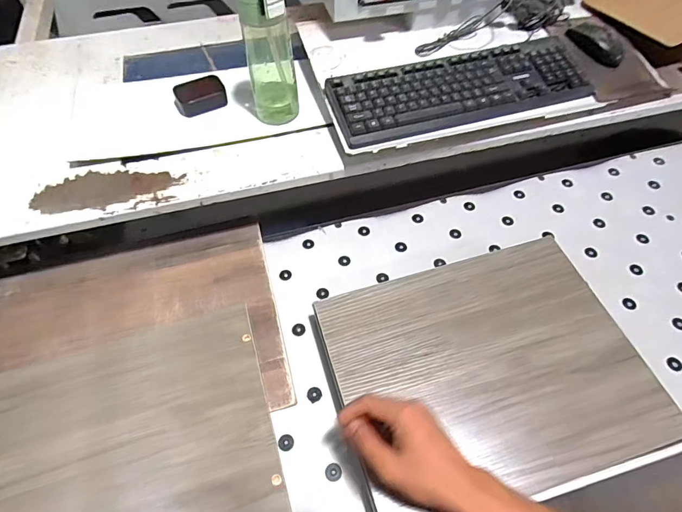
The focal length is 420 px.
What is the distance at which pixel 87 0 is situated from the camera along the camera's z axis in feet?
3.43

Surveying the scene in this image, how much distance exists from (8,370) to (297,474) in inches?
16.96

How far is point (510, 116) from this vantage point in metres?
0.68

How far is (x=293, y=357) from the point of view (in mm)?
611

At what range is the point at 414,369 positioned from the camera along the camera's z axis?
54.3cm

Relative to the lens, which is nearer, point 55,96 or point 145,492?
point 145,492

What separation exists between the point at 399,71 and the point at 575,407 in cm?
54.3

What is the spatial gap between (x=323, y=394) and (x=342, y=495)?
0.12m

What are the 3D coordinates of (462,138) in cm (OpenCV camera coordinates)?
(19.7, -18.9, 68.4)

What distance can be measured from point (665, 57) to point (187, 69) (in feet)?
2.84

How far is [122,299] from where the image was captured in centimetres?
66.2

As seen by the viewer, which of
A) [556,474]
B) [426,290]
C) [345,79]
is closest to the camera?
[556,474]

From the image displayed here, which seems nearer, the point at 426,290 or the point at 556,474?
the point at 556,474

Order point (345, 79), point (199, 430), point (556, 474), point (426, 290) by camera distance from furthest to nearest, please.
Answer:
point (345, 79), point (426, 290), point (199, 430), point (556, 474)

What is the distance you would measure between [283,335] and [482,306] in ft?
0.94

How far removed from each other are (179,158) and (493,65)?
1.751ft

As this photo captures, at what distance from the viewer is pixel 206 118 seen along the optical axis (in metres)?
0.71

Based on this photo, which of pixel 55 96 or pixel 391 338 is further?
pixel 55 96

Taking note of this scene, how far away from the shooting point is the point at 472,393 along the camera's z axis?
525 mm

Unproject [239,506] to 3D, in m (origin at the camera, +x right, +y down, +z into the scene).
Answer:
(-0.120, 0.297, 0.503)

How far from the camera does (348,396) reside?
0.53m

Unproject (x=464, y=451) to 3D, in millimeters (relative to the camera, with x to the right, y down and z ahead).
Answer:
(144, 227, 493)

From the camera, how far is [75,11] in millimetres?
1042
